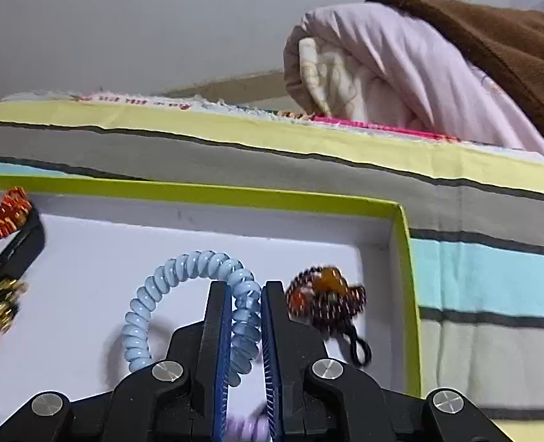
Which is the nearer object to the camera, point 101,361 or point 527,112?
point 101,361

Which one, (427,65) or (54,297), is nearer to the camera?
(54,297)

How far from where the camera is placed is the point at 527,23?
46.6 cm

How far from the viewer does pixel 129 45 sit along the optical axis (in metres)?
1.063

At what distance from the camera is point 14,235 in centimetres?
21.5

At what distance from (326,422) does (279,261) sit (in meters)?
0.138

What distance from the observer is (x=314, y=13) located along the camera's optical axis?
53.1cm

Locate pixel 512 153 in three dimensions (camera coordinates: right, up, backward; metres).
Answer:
(0.188, 0.049, -0.259)

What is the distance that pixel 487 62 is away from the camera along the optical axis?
392mm

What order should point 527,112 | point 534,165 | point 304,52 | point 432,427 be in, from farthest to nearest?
point 304,52, point 527,112, point 534,165, point 432,427

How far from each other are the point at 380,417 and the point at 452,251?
0.535 ft

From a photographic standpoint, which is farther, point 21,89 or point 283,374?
point 21,89

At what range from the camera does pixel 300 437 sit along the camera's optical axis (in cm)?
6.7

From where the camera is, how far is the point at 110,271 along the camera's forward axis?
20.3 cm

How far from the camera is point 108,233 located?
8.73 inches

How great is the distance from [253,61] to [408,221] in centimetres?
112.7

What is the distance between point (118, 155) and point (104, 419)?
0.803 ft

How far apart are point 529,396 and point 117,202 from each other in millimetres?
244

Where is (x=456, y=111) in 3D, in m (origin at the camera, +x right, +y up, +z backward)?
(0.192, 0.109, -0.360)

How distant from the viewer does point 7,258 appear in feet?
0.614

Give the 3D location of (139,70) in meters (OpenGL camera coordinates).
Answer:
(-0.421, 0.479, -1.132)

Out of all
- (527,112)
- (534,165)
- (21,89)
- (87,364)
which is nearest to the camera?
(87,364)

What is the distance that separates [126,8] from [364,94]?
2.874 ft
